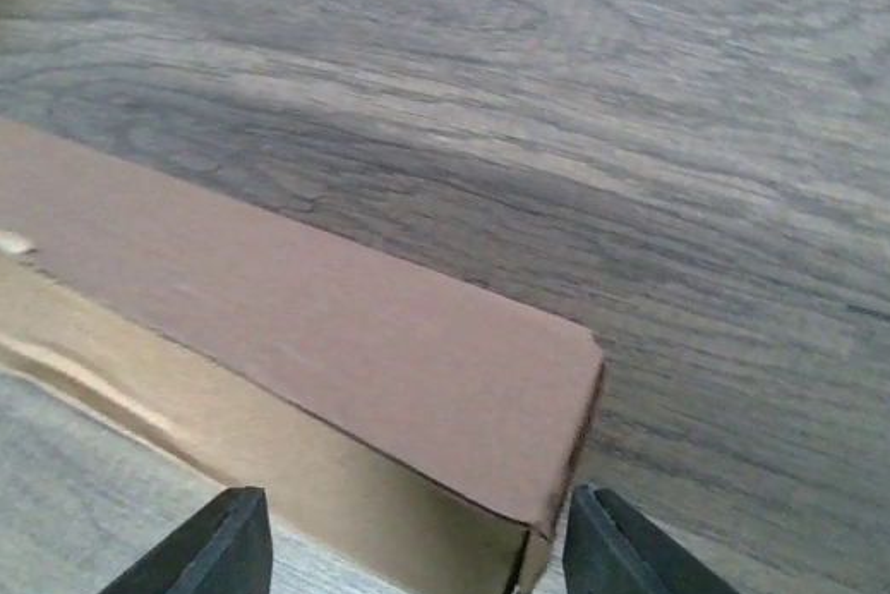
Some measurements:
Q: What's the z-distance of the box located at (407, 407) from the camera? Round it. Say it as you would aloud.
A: Ten centimetres
